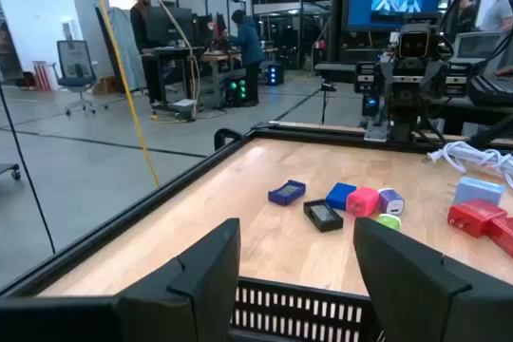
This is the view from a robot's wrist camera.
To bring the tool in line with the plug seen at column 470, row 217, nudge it right.
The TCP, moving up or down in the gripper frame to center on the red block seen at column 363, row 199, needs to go 0.129 meters down.
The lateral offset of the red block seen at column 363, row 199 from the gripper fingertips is 0.127 meters to the right.
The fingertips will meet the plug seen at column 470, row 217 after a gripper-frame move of 0.258 meters to the right, 0.136 meters down and 0.265 meters forward.
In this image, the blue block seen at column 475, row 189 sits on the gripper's right.
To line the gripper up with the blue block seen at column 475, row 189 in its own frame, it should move 0.284 meters to the right and 0.113 meters down.
